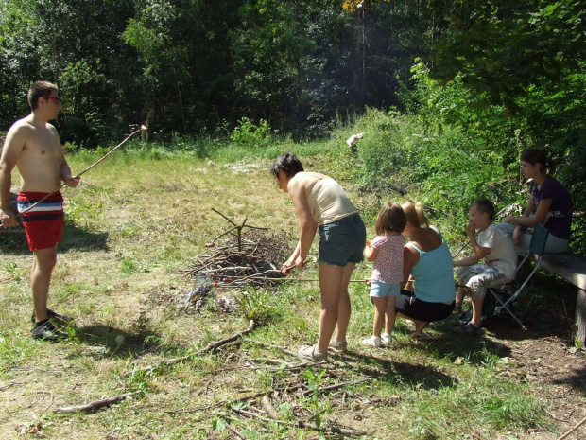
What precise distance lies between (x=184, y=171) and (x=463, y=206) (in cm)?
740

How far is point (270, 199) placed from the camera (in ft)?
32.9

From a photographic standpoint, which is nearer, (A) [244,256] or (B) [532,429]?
(B) [532,429]

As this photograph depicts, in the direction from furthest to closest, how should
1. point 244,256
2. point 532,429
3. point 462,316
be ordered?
point 244,256
point 462,316
point 532,429

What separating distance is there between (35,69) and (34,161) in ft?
54.6

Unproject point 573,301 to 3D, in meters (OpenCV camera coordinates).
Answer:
(2.77, 0.80, 5.10)

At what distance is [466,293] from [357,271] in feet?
4.68

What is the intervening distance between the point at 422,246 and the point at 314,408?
1.67 metres

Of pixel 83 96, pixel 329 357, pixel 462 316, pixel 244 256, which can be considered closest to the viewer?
pixel 329 357

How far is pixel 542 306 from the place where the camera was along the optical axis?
16.7 ft

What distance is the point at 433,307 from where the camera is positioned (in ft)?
14.0

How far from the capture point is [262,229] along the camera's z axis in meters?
6.46

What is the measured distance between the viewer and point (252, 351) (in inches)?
164

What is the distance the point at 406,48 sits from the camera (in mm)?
25812

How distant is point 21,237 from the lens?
7105 mm

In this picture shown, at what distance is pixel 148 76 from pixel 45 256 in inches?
656

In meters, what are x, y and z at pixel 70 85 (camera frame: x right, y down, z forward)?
(-8.08, -4.87, 18.70)

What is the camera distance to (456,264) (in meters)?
4.67

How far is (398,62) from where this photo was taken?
25.3 meters

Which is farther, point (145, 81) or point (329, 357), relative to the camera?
point (145, 81)

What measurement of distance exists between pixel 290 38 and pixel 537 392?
19325 mm

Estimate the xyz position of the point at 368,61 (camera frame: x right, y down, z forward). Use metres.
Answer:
(3.67, -7.75, 25.14)

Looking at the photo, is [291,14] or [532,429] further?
[291,14]
